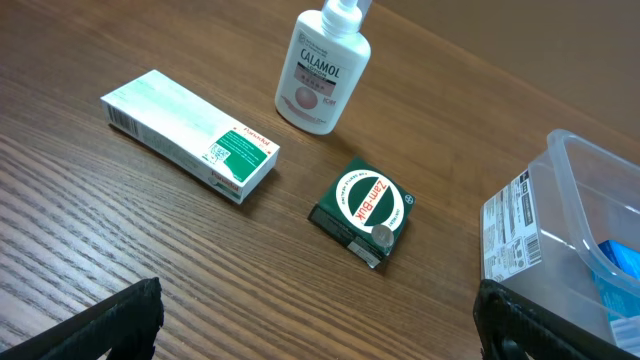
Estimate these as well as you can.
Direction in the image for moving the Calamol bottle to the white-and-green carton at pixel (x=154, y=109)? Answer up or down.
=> Down
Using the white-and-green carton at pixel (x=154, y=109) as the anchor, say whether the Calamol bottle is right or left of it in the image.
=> Right
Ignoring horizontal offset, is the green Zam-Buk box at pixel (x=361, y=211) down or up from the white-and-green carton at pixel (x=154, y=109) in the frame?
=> Down
